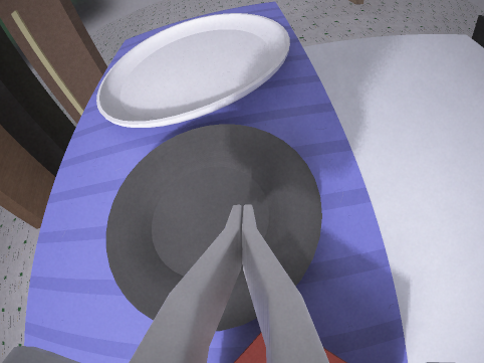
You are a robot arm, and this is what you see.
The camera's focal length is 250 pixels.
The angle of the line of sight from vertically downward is 34°.
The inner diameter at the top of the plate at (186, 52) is 247 mm.
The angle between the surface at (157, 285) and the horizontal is 20°.
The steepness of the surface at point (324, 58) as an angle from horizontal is 0°.
